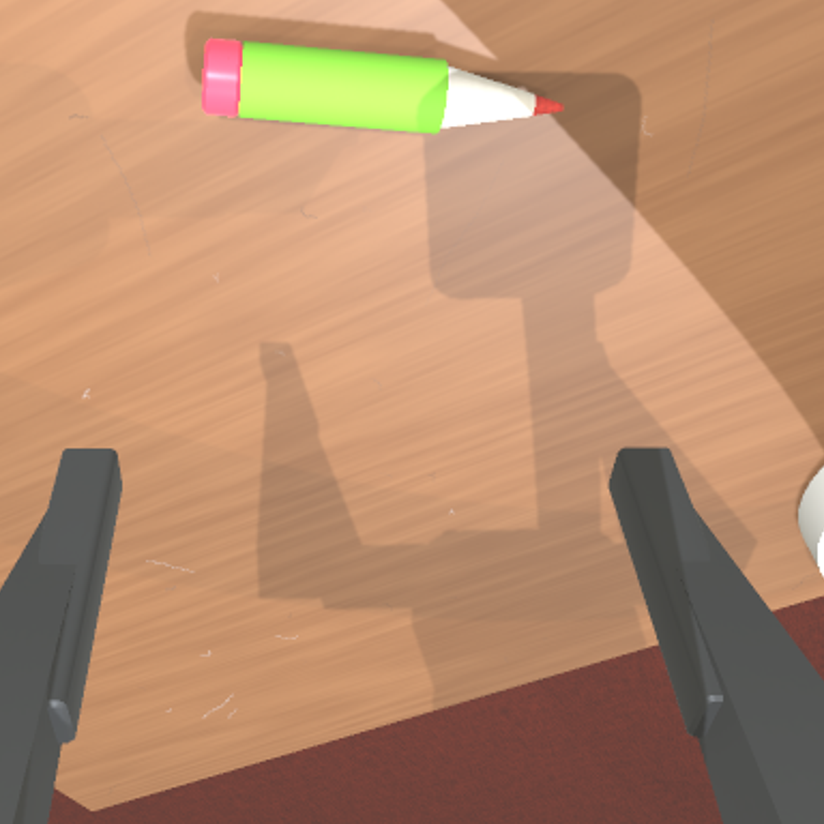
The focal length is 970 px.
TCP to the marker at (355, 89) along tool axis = 11 cm
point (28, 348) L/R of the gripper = left
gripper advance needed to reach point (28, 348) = 13 cm
